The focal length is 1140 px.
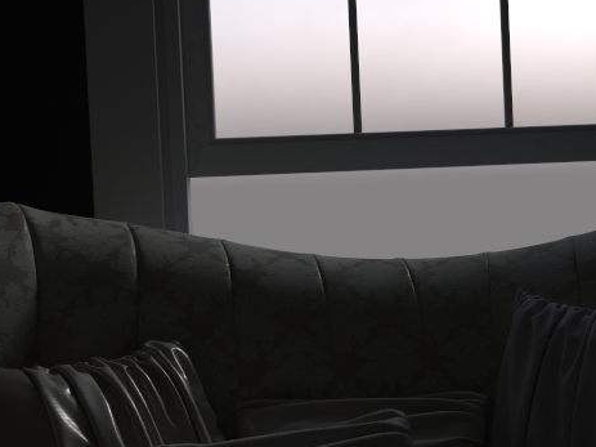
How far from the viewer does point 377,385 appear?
2518 mm

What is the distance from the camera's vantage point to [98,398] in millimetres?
2224

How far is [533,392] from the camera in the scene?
7.68 feet

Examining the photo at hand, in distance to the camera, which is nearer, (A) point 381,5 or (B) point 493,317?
(B) point 493,317

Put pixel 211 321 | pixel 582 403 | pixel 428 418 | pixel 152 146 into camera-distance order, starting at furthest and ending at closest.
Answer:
pixel 152 146 → pixel 211 321 → pixel 428 418 → pixel 582 403

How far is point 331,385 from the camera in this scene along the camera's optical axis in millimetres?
2503

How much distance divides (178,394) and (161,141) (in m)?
0.98

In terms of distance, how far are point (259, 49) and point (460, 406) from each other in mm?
1251

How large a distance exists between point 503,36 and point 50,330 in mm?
1493

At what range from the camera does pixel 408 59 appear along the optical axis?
3.18 meters

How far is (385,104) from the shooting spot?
318 centimetres

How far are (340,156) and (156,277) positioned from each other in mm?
803

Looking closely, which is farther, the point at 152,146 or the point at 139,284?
the point at 152,146

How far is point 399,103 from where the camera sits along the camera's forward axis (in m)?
3.18

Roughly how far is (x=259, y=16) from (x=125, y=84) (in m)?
0.41

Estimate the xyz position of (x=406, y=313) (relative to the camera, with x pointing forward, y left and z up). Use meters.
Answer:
(2.57, -0.24, -0.20)

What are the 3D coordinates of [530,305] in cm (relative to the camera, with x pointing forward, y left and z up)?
(242, -50, -18)

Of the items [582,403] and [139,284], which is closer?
[582,403]

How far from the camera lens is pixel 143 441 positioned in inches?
86.2

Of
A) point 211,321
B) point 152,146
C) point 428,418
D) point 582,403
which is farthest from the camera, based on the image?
point 152,146

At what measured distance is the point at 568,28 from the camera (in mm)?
3170

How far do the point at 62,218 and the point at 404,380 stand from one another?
33.1 inches

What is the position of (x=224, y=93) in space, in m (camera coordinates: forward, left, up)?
(3.19, 0.20, 0.36)
